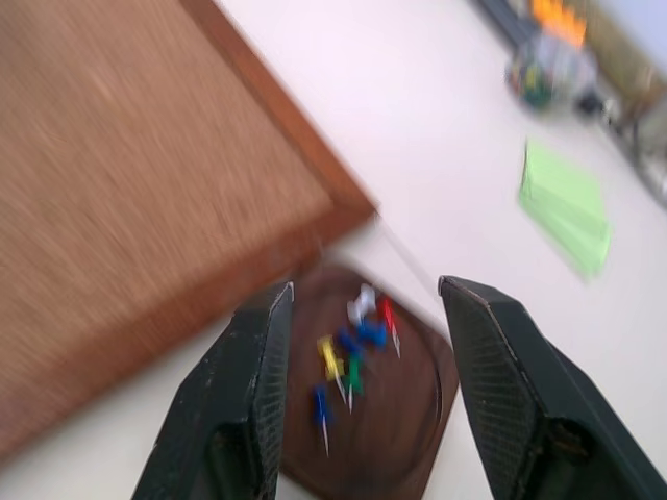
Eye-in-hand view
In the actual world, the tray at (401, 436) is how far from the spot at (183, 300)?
about 10.4cm

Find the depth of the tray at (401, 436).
about 16.8cm

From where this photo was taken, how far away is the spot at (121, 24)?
about 19.7cm

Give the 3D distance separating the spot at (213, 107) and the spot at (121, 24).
about 6.0cm

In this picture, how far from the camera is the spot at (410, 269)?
about 22.2cm

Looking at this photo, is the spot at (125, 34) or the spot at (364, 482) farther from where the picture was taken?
the spot at (125, 34)

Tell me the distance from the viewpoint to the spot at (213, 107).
about 19.9cm

